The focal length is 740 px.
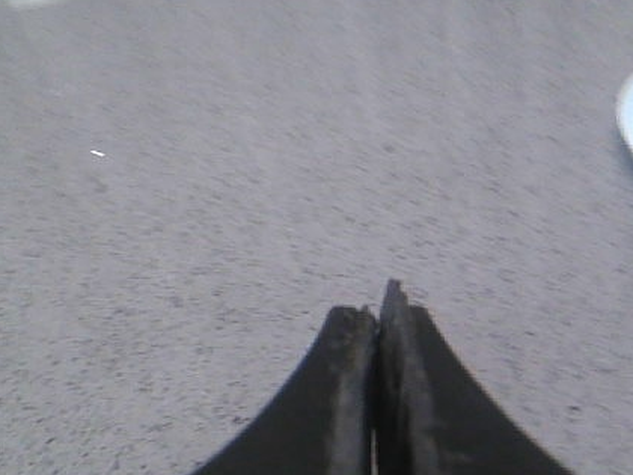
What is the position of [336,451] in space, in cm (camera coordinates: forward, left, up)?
(7.7, -0.2, -2.2)

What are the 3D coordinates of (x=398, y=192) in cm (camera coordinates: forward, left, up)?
(40.9, -4.6, 2.5)

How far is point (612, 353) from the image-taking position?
0.30 metres

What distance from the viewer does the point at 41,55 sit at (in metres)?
0.62

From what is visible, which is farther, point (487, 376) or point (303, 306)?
point (303, 306)

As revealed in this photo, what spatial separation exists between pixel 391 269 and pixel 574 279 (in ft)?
0.29

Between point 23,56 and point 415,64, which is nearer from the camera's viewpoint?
point 415,64

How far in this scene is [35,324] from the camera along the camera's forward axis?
379mm

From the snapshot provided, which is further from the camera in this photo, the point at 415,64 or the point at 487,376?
the point at 415,64

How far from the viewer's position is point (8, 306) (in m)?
0.39

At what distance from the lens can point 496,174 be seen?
40.8cm

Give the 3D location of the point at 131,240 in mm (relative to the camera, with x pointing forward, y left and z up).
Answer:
(416, 100, -1)

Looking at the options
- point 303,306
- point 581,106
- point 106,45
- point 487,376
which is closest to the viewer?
point 487,376

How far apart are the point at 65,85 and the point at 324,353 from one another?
52.0cm

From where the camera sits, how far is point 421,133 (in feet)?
1.47

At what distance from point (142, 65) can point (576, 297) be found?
38.9 centimetres

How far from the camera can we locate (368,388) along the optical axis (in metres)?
0.10

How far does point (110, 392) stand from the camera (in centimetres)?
33.7

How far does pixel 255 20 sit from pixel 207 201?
239 millimetres

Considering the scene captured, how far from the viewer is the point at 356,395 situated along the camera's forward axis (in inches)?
3.62

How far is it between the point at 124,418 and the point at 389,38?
0.35 metres

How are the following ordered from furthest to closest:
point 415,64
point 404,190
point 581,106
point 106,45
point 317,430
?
point 106,45 → point 415,64 → point 581,106 → point 404,190 → point 317,430

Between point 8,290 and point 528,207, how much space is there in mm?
273
